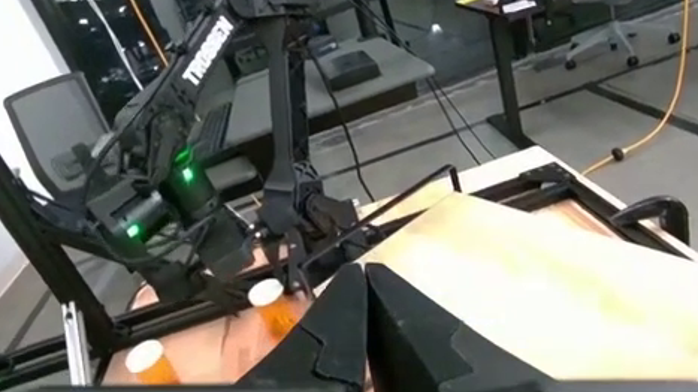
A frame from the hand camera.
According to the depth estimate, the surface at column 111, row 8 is 3.3 m from the camera.
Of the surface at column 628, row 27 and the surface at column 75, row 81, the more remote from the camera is the surface at column 628, row 27.
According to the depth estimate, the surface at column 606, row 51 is 3.5 m from the camera.
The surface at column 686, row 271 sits 0.3 m from the camera.
